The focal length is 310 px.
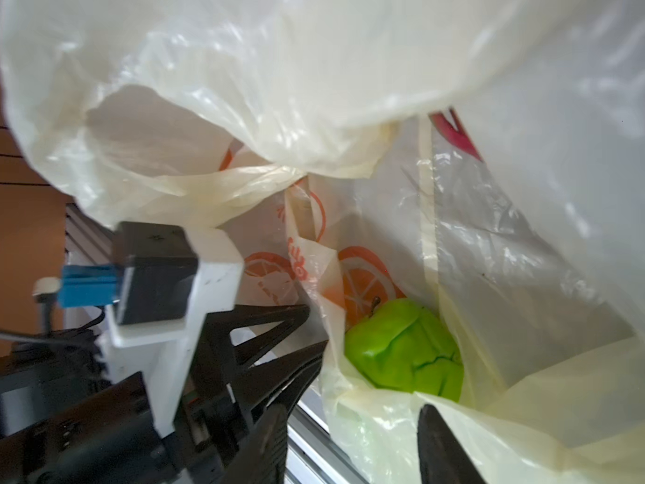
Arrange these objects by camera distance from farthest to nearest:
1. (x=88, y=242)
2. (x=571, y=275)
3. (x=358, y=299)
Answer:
1. (x=88, y=242)
2. (x=358, y=299)
3. (x=571, y=275)

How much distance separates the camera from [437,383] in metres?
0.158

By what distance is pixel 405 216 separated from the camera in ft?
0.638

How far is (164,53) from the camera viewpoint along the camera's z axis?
8.4cm

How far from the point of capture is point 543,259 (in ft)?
0.484

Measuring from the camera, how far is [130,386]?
0.172m

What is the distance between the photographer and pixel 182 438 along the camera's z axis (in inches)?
6.36

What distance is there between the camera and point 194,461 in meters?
0.161

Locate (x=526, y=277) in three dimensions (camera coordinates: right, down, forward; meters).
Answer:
(0.107, 0.017, 0.154)

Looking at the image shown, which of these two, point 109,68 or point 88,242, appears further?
point 88,242

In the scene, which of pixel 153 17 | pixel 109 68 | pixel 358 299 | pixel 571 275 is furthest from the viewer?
pixel 358 299

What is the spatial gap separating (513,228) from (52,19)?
0.193m

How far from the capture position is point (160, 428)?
0.164 m

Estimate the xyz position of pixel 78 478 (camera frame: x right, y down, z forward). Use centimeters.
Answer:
(-10.9, 10.0, 15.3)

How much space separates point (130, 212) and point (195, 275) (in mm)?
46

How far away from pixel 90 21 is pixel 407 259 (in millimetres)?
171

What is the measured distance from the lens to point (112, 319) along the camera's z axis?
135mm

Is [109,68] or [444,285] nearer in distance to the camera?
[109,68]

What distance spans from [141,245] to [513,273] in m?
0.173

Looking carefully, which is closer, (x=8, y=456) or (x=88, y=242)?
(x=8, y=456)

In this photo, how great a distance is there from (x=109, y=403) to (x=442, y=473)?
166mm

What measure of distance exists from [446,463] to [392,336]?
99mm

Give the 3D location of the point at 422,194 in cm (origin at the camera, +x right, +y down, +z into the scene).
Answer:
(6.2, -2.7, 18.6)
